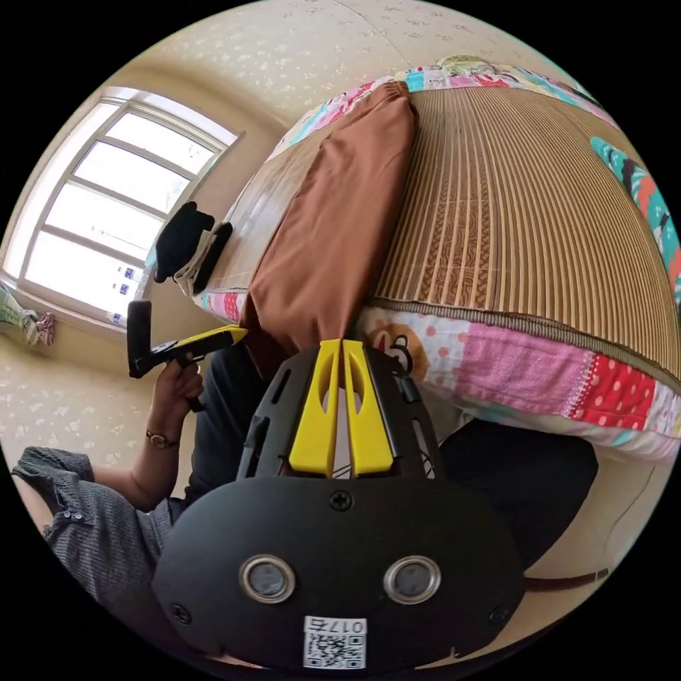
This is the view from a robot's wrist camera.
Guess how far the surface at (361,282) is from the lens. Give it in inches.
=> Close to 7.2 in.
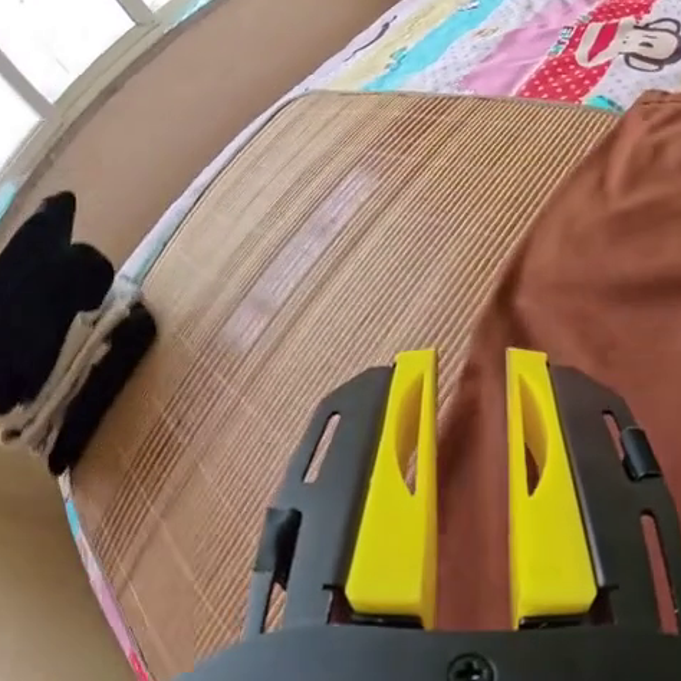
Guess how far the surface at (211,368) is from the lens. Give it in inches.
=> Close to 19.0 in.
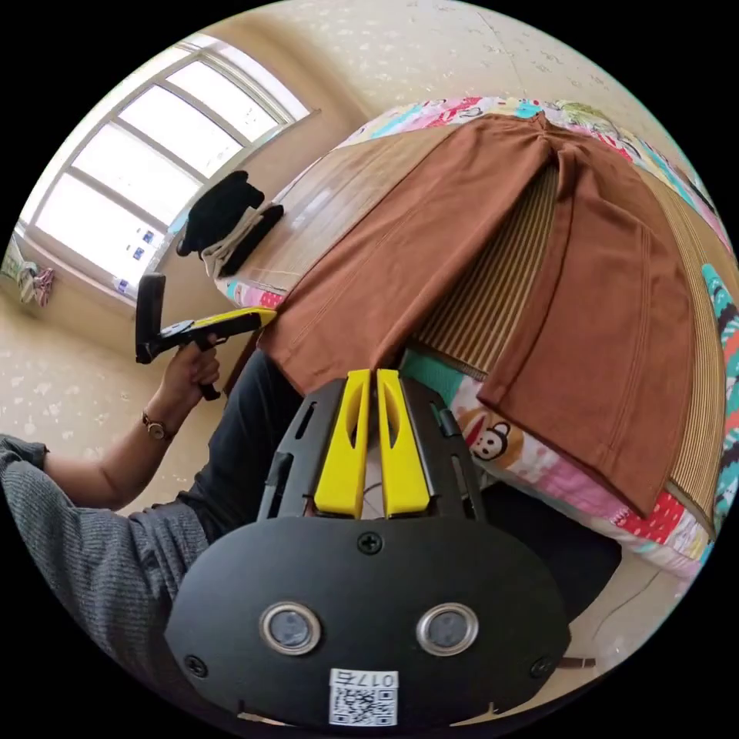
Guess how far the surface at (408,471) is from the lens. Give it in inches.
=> Close to 2.7 in.
